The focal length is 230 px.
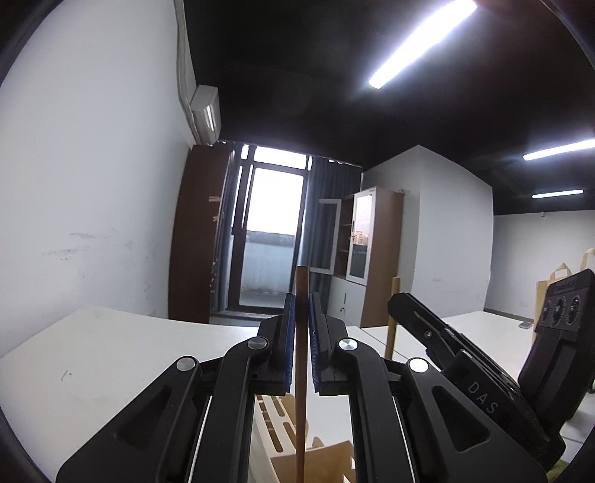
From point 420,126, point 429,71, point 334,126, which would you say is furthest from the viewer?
point 334,126

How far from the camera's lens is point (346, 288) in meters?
2.60

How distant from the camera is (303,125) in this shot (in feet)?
8.40

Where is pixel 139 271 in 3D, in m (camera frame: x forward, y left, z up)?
(1.208, 1.048, -0.162)

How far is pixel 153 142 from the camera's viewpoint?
3.581 ft

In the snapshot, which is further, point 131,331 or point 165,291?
point 165,291

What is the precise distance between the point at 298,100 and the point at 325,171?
1273 millimetres

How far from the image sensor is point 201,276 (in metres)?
1.98

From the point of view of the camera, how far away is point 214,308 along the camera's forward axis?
2.78 metres

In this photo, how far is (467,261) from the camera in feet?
7.55

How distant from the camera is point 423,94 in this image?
1624 mm

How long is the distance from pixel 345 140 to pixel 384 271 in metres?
1.80

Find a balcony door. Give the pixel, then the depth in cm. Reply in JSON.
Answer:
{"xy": [268, 238], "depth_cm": 324.1}

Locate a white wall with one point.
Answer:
(93, 186)

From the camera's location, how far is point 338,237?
2953 mm

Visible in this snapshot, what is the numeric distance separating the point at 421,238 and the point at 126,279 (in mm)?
2494

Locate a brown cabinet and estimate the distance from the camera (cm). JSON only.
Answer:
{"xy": [193, 238], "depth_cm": 194.4}

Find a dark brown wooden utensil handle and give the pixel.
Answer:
(301, 372)

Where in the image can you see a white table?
[93,364]

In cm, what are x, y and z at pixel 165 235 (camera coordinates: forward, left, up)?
(168.8, 114.3, 9.1)

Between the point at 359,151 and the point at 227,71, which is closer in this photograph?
the point at 227,71

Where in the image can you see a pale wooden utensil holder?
(275, 420)

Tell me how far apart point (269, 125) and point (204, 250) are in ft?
5.73
